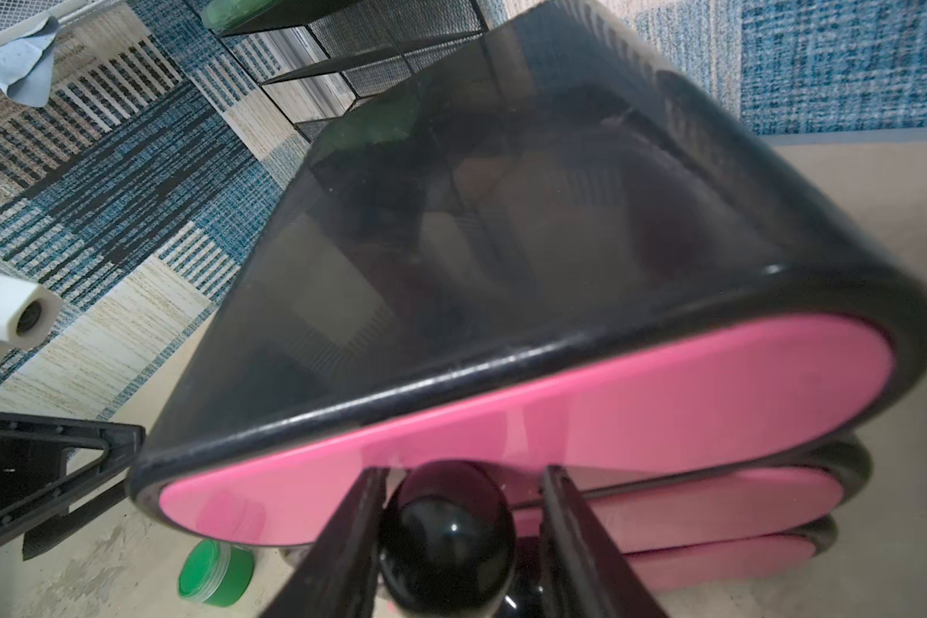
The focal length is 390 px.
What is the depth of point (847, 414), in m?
0.074
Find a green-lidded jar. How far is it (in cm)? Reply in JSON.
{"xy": [217, 570], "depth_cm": 26.7}
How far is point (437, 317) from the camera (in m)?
0.089
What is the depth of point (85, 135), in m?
0.525
